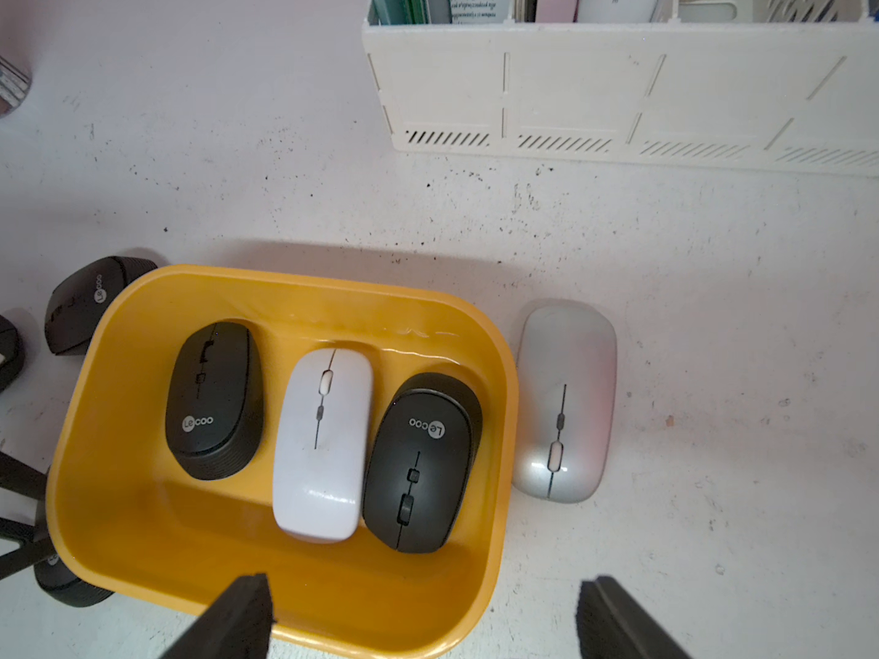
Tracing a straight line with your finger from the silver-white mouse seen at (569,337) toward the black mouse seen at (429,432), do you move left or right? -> left
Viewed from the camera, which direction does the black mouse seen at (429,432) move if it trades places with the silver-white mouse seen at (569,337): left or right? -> right
